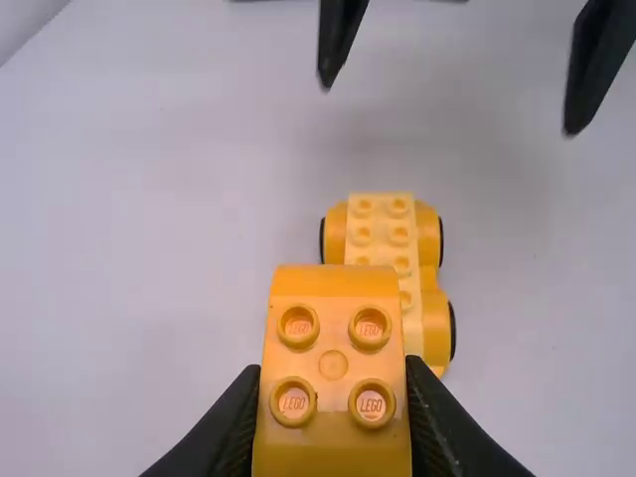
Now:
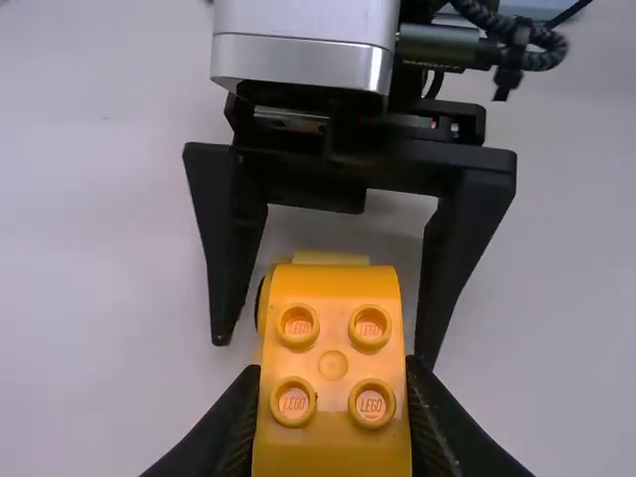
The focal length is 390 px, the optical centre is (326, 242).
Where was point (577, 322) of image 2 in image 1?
[600, 237]
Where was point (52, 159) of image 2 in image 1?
[119, 150]
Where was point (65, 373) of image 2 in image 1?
[166, 314]
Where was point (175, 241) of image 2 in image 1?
[238, 206]
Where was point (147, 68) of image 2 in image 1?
[185, 64]
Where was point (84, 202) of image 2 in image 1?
[154, 182]
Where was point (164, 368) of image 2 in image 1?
[247, 304]
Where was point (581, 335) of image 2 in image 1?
[604, 247]
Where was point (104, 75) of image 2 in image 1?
[149, 75]
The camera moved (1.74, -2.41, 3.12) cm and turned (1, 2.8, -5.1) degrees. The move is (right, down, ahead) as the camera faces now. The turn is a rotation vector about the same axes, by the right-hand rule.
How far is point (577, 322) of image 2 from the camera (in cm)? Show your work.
Same point in image 1: (600, 237)
Lens distortion: small
Corrected for the turn = (600, 237) rotated by (-1, -2.8, 5.1) degrees = (572, 267)
Parallax in y = 267 - 322 = -55 px
Pixels from centre = 267 - 242 = 25 px
Depth = (focal length * move down - pixels from centre * move ahead) / parallax = (390 * (-2.41) - 25 * 3.12) / (-55) = (-939.9 - 78) / (-55) = -1017.9 / (-55) = 18.5 cm
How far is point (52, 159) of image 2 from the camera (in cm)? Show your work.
Same point in image 1: (119, 150)
Lens distortion: small
Corrected for the turn = (119, 150) rotated by (-1, -2.8, 5.1) degrees = (104, 135)
Parallax in x = 104 - 52 = 52 px
Pixels from centre = 104 - 326 = -222 px
Depth = (focal length * move right - pixels from centre * move ahead) / parallax = (390 * 1.74 - (-222) * 3.12) / 52 = (678.6 - (-692.64)) / 52 = 1371.24 / 52 = 26.4 cm
